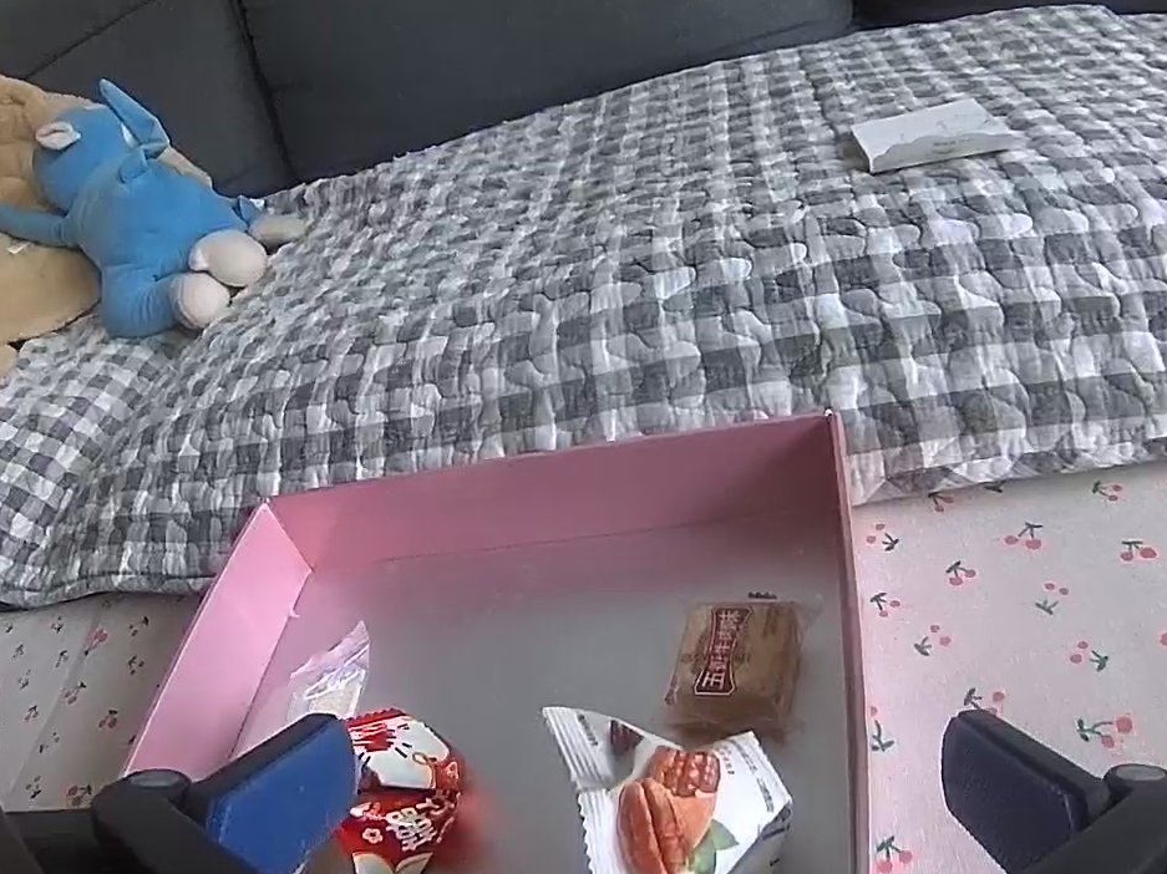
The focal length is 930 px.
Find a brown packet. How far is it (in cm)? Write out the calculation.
Location: (737, 669)
Opposite edges: (674, 667), (798, 670)
Apparent size = √((798 - 674)² + (670 - 667)²) = 124 px
True size ≈ 3.9 cm
Distance from the camera = focal length × true size / apparent size = 930 × 3.9 / 124 = 29.2 cm
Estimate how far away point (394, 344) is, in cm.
45.3
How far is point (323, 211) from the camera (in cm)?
74.1
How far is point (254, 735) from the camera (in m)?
0.342
